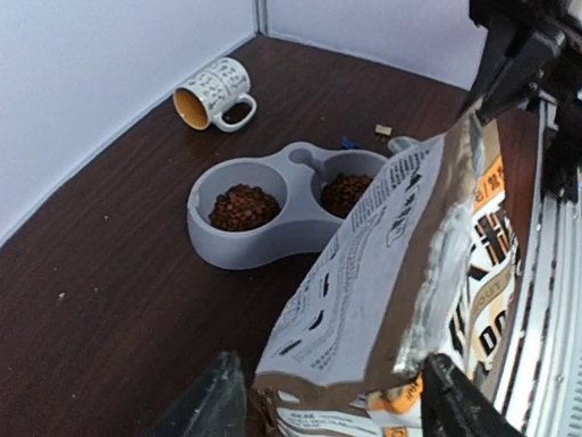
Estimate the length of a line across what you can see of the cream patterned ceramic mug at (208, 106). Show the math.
True size ~ 14.0 cm
Edges: (185, 122), (250, 79)
Size in the image = sqrt((250 - 185)**2 + (122 - 79)**2) = 78 px
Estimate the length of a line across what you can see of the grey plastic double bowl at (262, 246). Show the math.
True size ~ 14.6 cm
Edges: (276, 152), (302, 254)
Size in the image = sqrt((302 - 276)**2 + (254 - 152)**2) = 105 px
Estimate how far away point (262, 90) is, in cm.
74.2
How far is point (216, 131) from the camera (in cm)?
65.0
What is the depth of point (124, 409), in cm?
32.1
